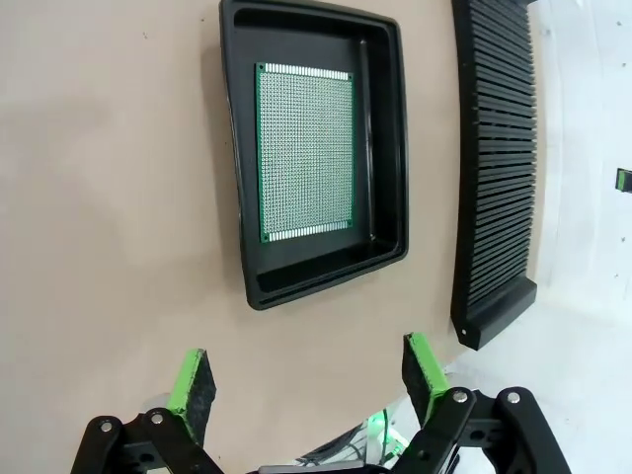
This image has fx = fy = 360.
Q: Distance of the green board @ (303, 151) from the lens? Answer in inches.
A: 9.5 in
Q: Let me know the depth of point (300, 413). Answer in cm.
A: 29.6 cm
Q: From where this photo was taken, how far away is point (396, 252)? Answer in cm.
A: 27.7 cm
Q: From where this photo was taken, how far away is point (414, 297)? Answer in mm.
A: 352 mm
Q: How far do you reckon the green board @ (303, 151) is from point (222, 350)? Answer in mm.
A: 150 mm
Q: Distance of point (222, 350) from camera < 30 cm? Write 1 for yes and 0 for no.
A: 1
